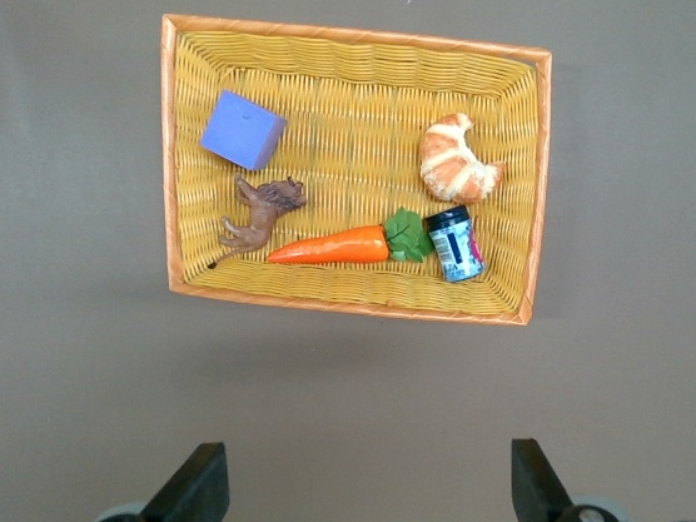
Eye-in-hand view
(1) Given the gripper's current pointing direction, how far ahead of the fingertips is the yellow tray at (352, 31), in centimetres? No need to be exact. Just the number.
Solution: 34
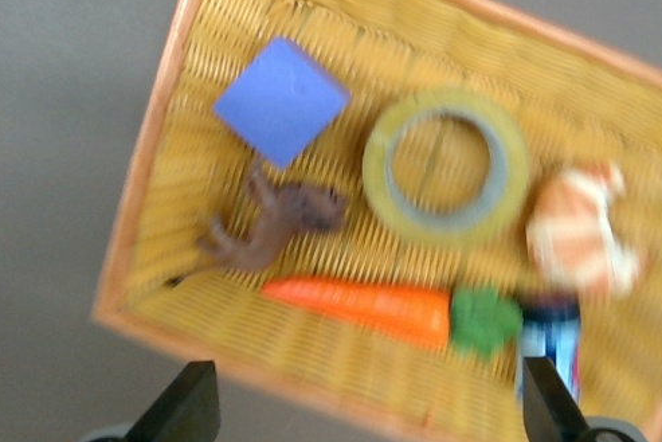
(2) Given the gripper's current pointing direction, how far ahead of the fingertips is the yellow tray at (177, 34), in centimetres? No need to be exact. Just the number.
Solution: 16
